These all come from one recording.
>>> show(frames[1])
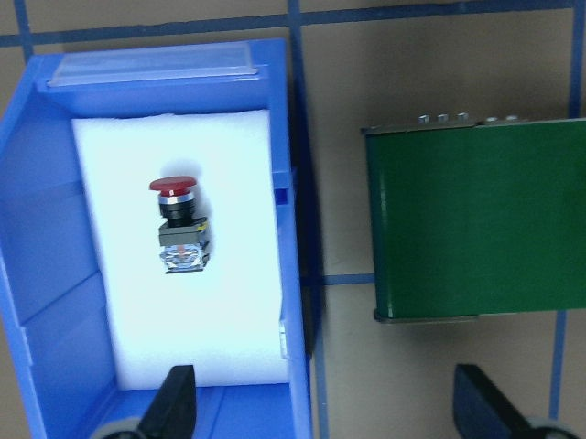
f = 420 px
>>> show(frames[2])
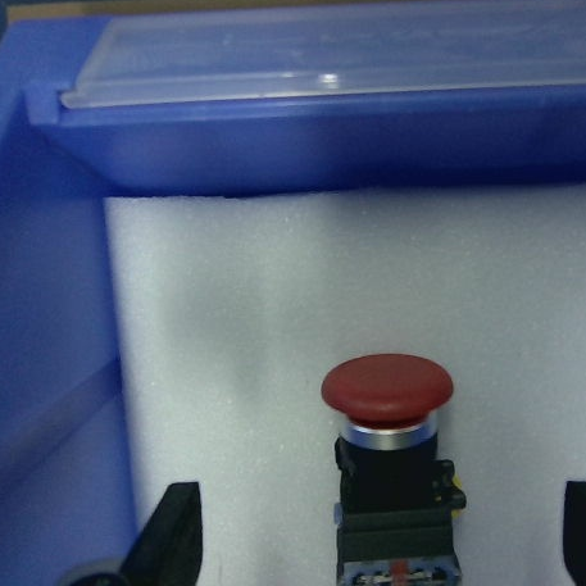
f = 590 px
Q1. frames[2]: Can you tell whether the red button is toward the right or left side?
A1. Right

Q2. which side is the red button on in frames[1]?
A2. Left

